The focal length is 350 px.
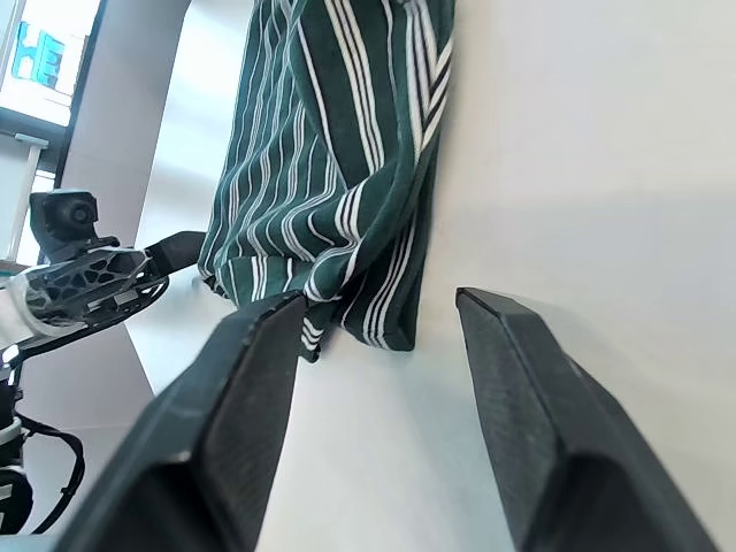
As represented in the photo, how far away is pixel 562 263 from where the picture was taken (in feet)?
0.287

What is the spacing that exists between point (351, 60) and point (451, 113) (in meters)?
0.055

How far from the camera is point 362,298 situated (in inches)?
5.39

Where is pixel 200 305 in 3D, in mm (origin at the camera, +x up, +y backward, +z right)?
(-13, -301, -148)

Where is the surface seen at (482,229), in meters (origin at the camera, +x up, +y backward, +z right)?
(0.019, -0.106, 0.033)

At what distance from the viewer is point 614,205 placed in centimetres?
8.2

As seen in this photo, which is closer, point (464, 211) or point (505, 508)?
point (505, 508)

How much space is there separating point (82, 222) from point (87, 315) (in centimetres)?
7.6

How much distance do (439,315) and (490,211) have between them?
3.6 cm

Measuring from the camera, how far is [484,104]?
0.362 feet

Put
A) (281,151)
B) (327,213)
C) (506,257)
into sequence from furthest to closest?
(281,151) > (327,213) > (506,257)

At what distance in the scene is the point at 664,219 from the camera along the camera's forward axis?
0.245 ft

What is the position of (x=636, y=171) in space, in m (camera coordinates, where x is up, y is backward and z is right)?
(0.027, -0.080, 0.060)

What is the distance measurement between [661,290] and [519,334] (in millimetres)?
33

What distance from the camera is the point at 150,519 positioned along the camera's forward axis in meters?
0.048

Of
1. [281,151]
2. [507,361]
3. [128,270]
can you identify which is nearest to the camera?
[507,361]

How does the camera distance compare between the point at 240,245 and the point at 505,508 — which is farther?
the point at 240,245

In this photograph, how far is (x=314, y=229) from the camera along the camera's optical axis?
0.146 meters

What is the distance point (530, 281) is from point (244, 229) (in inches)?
6.98

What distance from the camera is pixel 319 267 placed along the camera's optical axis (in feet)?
0.451

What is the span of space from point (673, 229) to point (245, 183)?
232mm

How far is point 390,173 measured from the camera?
11.9 cm

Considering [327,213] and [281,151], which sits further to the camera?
[281,151]
